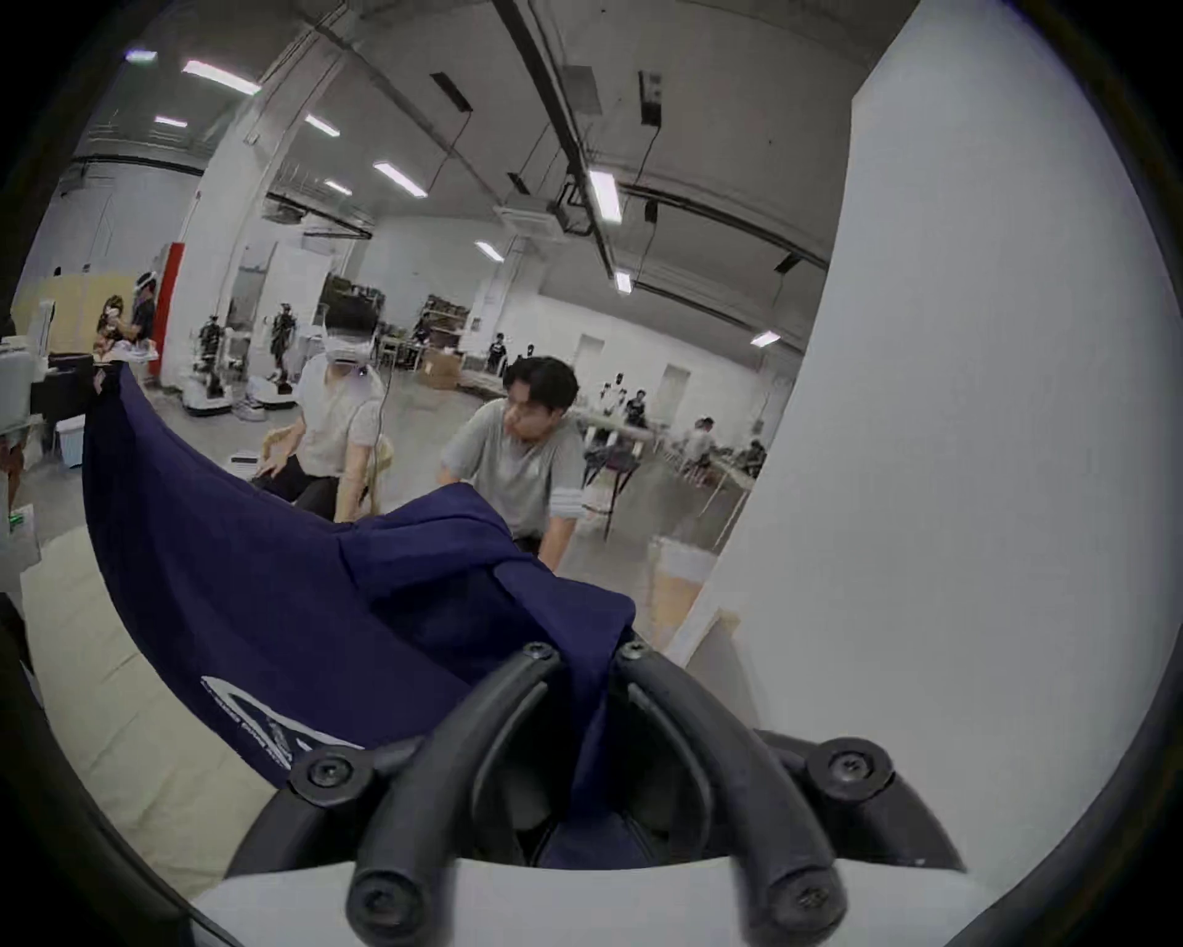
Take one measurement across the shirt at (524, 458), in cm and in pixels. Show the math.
Actual size ≈ 50.6 cm
Opposite edges: (477, 410), (580, 515)
Size in the image = √((580 - 477)² + (515 - 410)²) = 147 px
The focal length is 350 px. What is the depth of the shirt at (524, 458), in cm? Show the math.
Distance = focal length · actual size / size in the image = 350 · 50.6 / 147 = 120.5 cm
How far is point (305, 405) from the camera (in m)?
1.08
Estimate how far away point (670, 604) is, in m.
2.31
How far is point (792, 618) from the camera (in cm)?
64.2
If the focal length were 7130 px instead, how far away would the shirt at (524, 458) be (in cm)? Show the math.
Distance = focal length · actual size / size in the image = 7130 · 50.6 / 147 = 2454.3 cm
